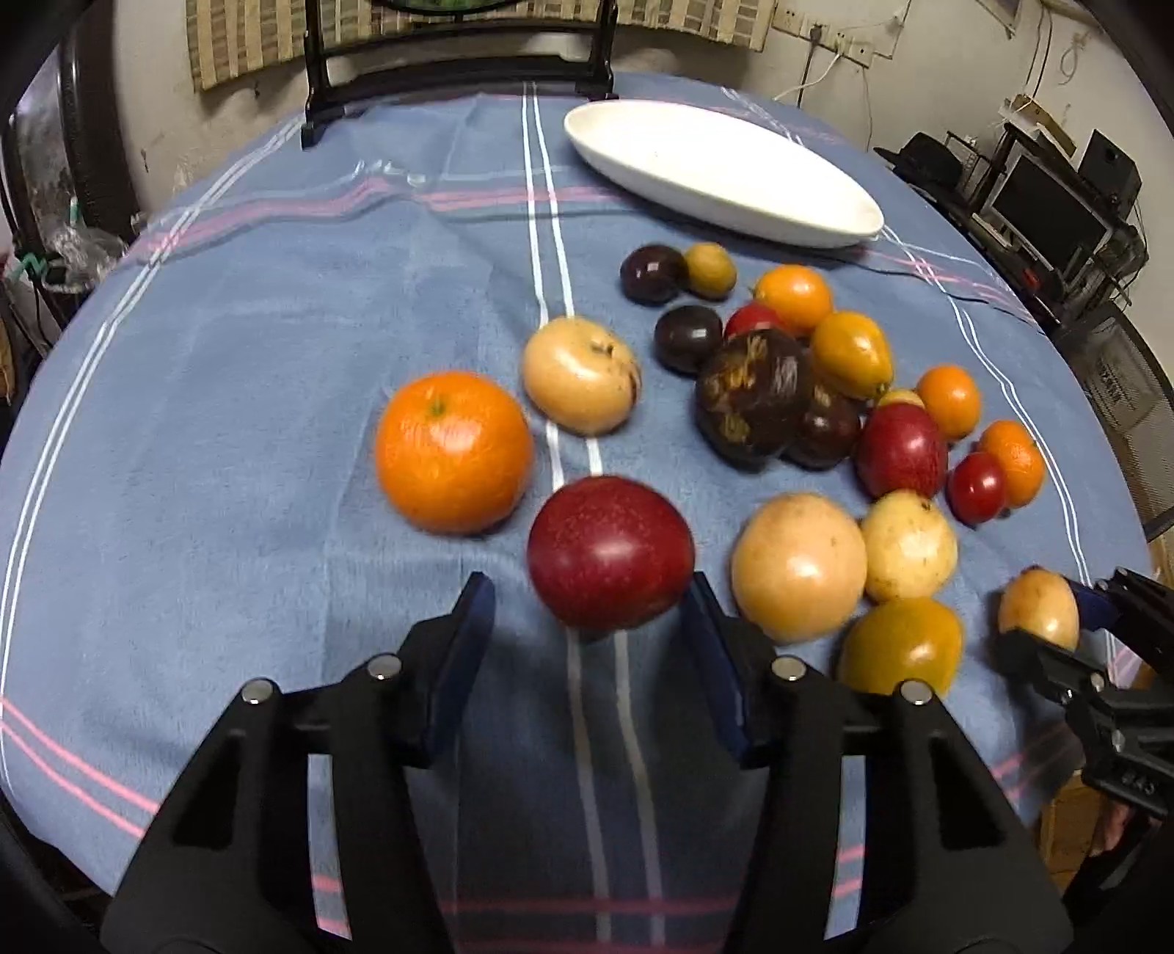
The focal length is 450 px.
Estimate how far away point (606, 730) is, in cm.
10.2
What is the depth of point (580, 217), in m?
0.23
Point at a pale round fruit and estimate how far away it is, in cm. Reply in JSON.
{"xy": [797, 564], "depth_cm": 10.8}
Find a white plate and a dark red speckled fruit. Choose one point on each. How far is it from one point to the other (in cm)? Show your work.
White plate: pixel (723, 170), depth ≈ 30.4 cm
Dark red speckled fruit: pixel (609, 551), depth ≈ 9.6 cm
Gap in the image plane ≈ 28.5 cm
Depth gap = 30.4 - 9.6 = 20.8 cm
Total distance = sqrt(gap in the image plane^2 + depth gap^2) = sqrt(28.5^2 + 20.8^2) = 35.3 cm
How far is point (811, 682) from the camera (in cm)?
6.9
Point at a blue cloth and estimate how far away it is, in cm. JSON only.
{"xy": [202, 531], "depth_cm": 11.5}
